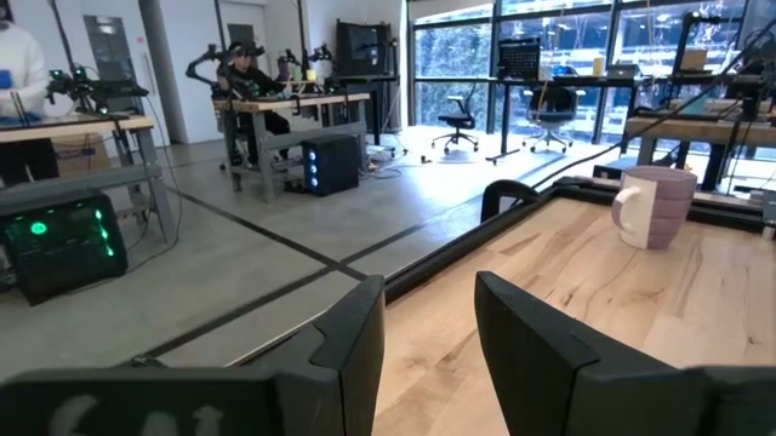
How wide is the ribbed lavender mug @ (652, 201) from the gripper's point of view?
Approx. 92 mm.
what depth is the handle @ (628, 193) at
Approx. 527 mm.
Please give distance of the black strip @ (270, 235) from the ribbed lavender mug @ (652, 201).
Approx. 2438 mm.
